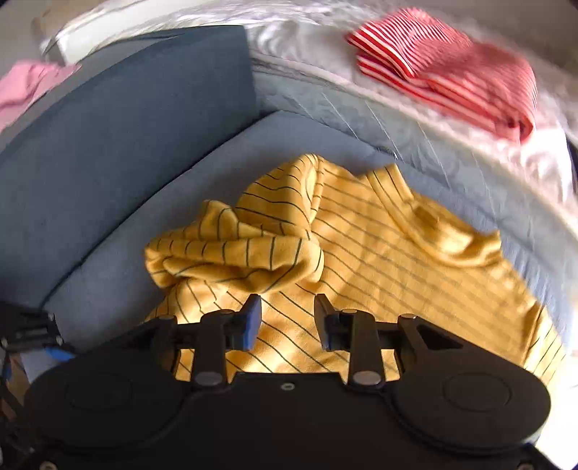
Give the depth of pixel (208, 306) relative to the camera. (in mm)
193 millimeters.
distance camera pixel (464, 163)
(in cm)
27 centimeters.
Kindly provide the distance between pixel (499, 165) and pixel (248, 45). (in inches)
15 inches.
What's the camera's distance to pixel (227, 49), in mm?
301 millimeters.
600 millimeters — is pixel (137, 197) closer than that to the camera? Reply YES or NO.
YES.
